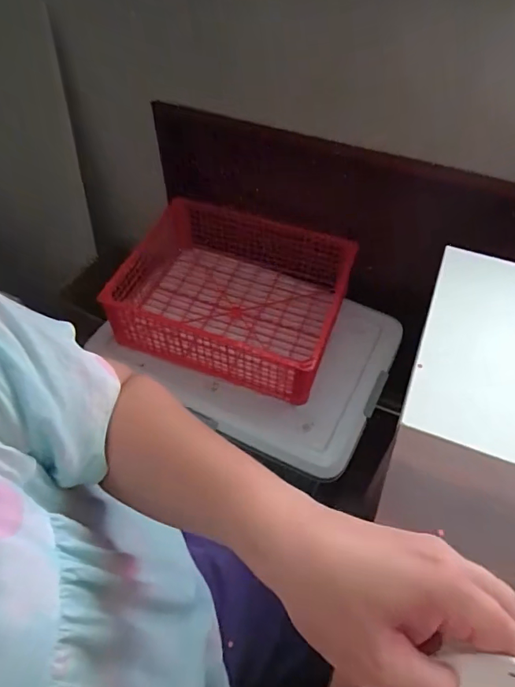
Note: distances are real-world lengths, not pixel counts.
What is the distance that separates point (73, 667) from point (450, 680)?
0.184m

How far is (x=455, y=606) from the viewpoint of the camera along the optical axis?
19.8 cm

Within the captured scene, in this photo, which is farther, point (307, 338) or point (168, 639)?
point (307, 338)

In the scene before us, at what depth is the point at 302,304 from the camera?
1.047 m

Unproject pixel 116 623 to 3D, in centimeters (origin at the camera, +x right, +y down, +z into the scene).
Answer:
(-8.9, 17.6, 28.9)

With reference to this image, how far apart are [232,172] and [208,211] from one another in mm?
123

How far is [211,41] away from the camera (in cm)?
67.1

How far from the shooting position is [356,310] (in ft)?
3.448

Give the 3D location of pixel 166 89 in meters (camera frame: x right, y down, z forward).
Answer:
(-0.163, -0.452, 0.823)

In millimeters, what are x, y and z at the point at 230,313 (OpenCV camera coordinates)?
(-61, -70, 1053)

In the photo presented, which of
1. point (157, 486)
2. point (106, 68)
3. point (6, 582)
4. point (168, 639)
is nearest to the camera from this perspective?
point (6, 582)

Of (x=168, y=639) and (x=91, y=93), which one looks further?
(x=91, y=93)

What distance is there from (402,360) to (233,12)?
655mm

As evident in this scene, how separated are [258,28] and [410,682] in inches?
27.45

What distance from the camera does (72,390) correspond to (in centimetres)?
28.8

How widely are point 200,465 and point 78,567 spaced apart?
0.086 metres

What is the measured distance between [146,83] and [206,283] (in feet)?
1.375

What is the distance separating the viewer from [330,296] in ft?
3.438

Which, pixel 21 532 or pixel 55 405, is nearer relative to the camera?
pixel 21 532

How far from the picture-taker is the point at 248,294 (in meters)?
1.079

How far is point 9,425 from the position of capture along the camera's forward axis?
24.6 centimetres

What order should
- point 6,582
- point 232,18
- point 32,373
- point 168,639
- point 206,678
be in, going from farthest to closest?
point 232,18 > point 206,678 > point 168,639 > point 32,373 > point 6,582

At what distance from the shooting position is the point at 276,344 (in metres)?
1.014
